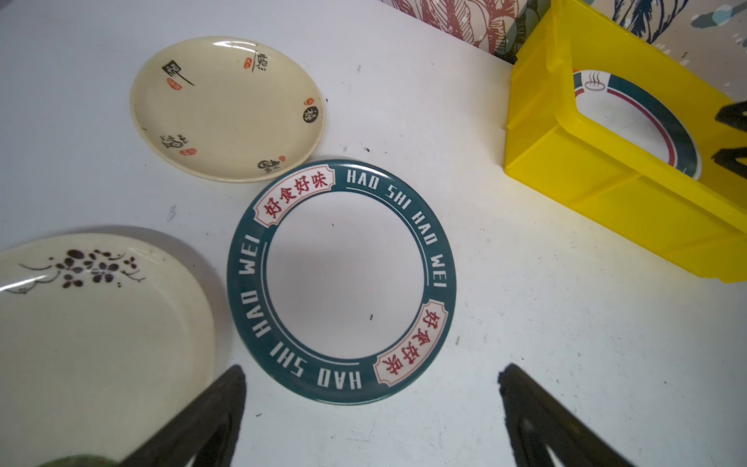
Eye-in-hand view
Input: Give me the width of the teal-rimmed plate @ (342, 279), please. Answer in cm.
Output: 17.9 centimeters
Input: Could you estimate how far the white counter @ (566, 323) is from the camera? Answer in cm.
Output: 27.0 centimeters
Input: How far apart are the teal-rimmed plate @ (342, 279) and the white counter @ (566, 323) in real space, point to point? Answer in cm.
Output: 23.6 centimeters
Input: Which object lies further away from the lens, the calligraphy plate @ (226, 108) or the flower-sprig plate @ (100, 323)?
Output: the calligraphy plate
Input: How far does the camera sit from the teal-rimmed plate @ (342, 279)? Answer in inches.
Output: 8.6 inches
